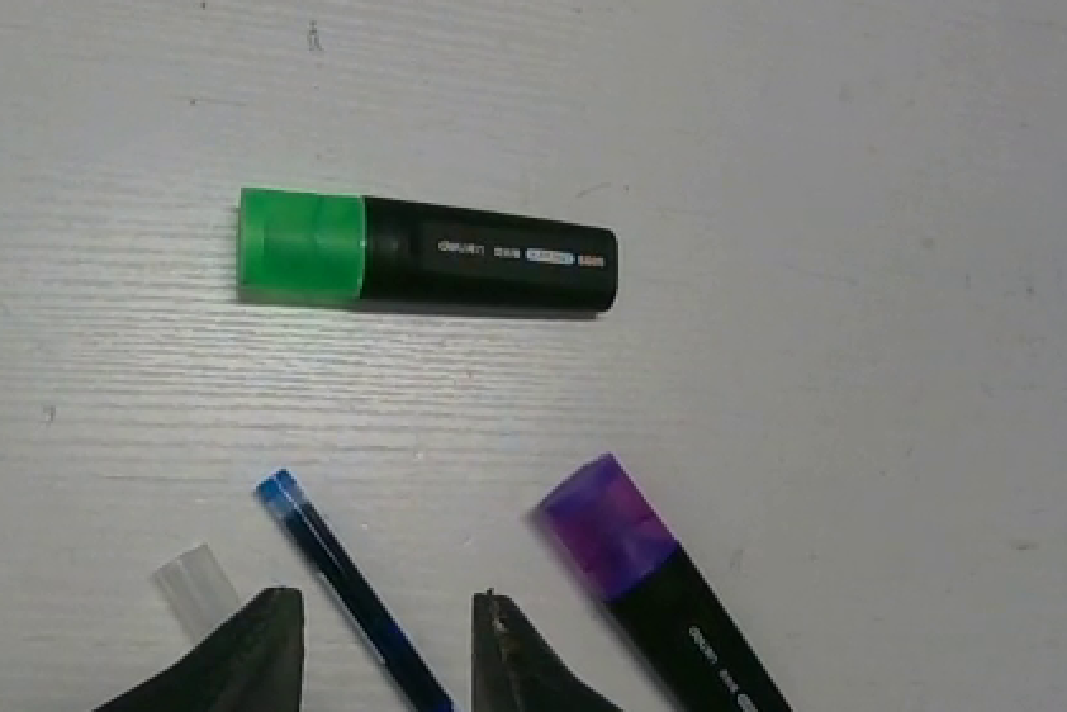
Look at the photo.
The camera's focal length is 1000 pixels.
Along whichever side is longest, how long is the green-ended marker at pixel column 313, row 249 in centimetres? 10.4cm
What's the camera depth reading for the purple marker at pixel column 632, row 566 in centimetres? 27.3cm
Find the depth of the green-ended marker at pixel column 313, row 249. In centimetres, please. 25.7cm
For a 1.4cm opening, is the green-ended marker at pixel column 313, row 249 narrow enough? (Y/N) N
